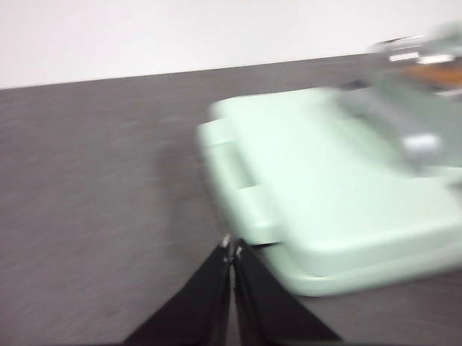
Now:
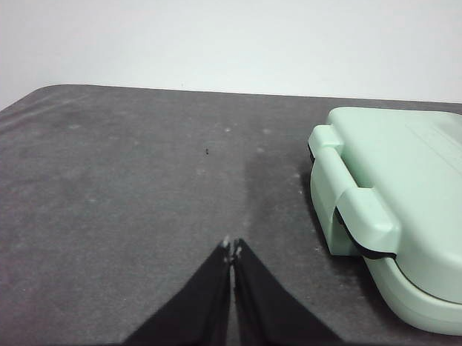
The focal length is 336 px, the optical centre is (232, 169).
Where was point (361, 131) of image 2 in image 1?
[246, 125]
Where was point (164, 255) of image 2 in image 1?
[85, 278]
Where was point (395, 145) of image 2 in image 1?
[274, 136]
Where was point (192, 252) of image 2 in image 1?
[111, 268]
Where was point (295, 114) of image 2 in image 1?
[197, 92]
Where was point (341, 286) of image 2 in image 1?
hidden
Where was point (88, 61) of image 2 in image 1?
out of view
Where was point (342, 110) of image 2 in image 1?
[231, 100]
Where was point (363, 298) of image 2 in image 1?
hidden
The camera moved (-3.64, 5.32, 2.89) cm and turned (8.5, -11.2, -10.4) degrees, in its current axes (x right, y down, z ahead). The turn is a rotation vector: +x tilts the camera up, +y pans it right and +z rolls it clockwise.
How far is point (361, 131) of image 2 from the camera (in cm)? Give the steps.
Same point in image 1: (246, 125)
Lens distortion: small
With the camera's turn undone = (246, 125) rotated by (-8.5, 11.2, 10.4) degrees = (316, 184)
Shift in y = 184 - 131 = 53 px
Pixels from centre = 184 - 169 = 15 px
Depth = (focal length · move down - pixels from centre · move ahead) / shift = (336 · 5.32 - 15 · 2.89) / 53 = (1787.52 - 43.35) / 53 = 1744.17 / 53 = 32.9 cm
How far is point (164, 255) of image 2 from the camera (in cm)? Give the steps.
Same point in image 1: (85, 278)
Lens distortion: small
With the camera's turn undone = (85, 278) rotated by (-8.5, 11.2, 10.4) degrees = (131, 303)
Shift in y = 303 - 255 = 48 px
Pixels from centre = 303 - 169 = 134 px
Depth = (focal length · move down - pixels from centre · move ahead) / shift = (336 · 5.32 - 134 · 2.89) / 48 = (1787.52 - 387.26) / 48 = 1400.26 / 48 = 29.2 cm
